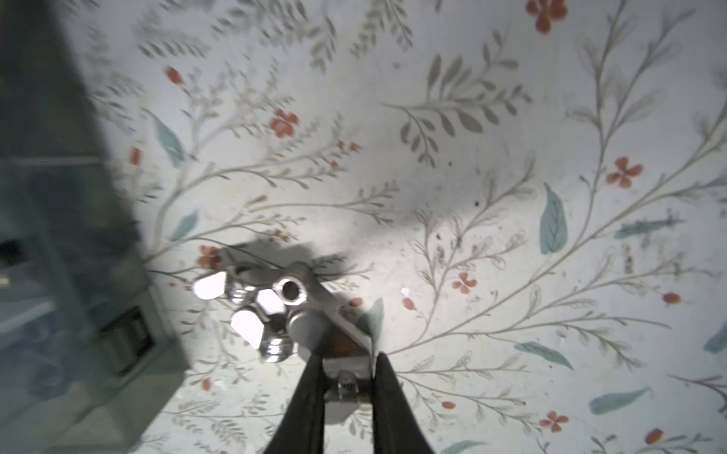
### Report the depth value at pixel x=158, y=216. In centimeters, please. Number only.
15.6

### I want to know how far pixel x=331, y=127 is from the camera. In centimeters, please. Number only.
13.2

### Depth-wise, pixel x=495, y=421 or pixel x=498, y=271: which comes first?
pixel x=498, y=271

